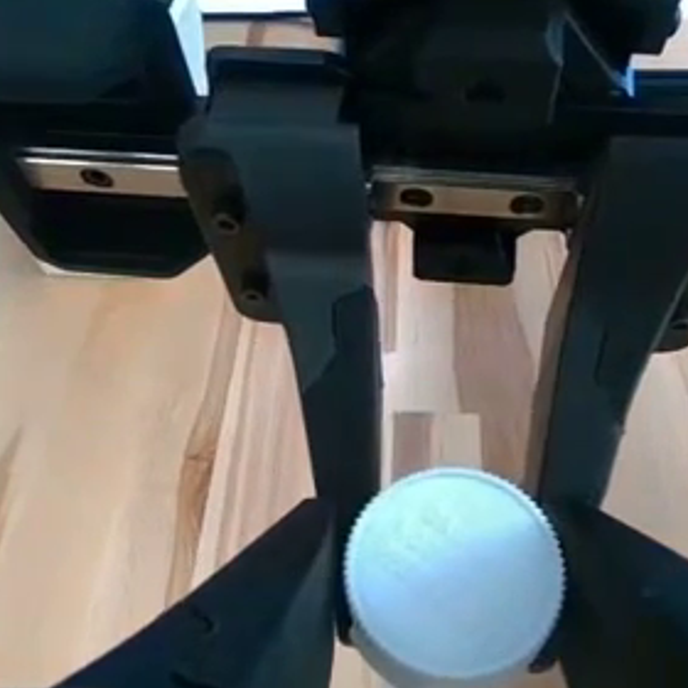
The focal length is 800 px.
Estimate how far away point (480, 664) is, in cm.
9.7
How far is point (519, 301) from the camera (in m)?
0.456
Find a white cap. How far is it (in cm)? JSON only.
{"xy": [450, 551], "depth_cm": 10.3}
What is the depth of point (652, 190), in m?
0.127
